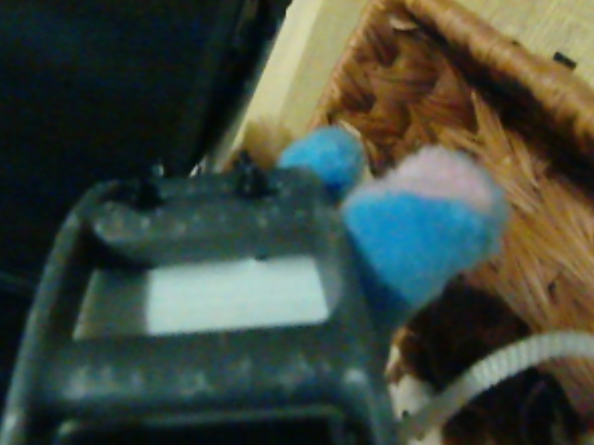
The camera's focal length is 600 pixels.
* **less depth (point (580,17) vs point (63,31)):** Point (580,17)
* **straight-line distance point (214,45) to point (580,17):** 0.330 meters
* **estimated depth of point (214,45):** 0.512 meters
